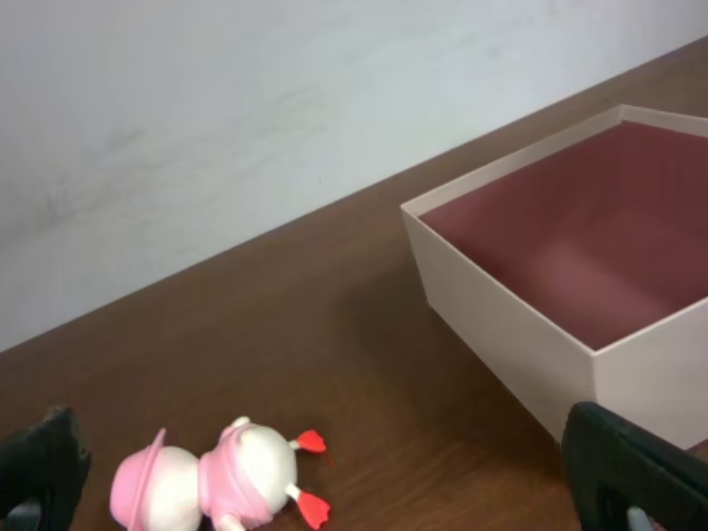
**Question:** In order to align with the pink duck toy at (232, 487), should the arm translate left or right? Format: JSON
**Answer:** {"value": "left"}

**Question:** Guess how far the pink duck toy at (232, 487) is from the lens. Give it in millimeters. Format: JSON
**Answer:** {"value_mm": 269}

